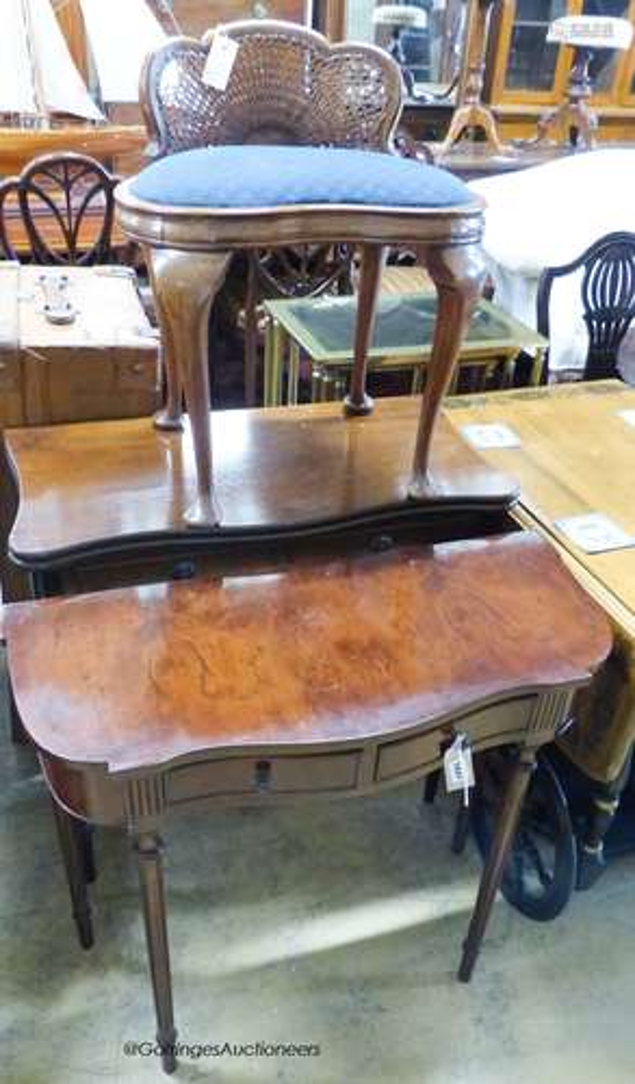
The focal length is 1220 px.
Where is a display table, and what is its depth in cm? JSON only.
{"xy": [389, 343], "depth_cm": 259.0}
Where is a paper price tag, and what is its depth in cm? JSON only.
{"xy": [460, 768], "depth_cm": 156.9}
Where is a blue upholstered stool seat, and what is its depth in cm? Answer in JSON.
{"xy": [295, 181], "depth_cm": 156.4}
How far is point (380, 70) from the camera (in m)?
1.93
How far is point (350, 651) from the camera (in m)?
1.59
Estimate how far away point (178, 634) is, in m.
1.59
